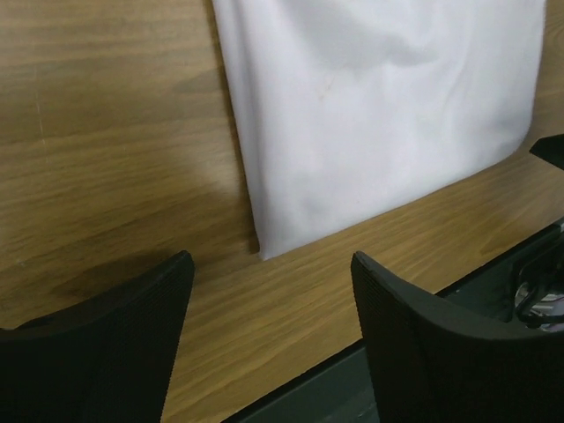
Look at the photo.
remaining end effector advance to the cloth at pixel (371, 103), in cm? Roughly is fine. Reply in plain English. To be level with the cloth at pixel (371, 103), the gripper must still advance 8 cm.
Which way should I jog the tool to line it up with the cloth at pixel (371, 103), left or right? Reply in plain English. To line up with the cloth at pixel (371, 103), the gripper must shift right.
